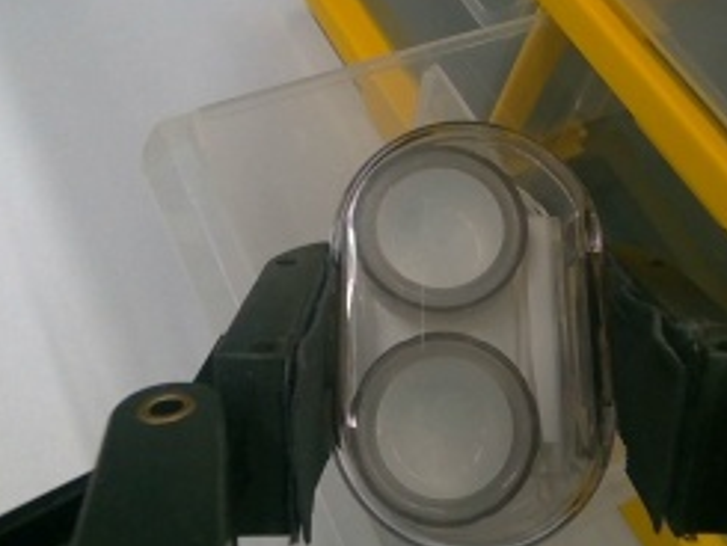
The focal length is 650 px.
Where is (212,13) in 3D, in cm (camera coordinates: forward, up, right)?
(30.2, 12.1, -7.0)

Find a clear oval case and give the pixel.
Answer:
[467,333]

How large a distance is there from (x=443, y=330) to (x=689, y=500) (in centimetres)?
3.6

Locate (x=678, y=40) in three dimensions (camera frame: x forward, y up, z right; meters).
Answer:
(0.146, 0.055, 0.075)

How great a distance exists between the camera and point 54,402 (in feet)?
0.704

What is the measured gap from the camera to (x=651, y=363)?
0.077 m

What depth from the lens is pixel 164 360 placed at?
225mm

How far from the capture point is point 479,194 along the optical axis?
91mm

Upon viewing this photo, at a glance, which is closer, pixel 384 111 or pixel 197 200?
pixel 197 200

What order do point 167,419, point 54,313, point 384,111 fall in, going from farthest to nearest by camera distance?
point 54,313 → point 384,111 → point 167,419

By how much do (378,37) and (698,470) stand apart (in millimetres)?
242

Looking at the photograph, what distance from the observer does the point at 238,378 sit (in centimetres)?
7.2

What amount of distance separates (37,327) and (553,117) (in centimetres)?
18.6

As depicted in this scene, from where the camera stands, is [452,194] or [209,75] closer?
[452,194]

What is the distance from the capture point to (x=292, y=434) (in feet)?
0.240

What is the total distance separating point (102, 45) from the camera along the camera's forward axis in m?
0.284

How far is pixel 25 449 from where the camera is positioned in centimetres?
20.7

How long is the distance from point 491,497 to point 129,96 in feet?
0.808
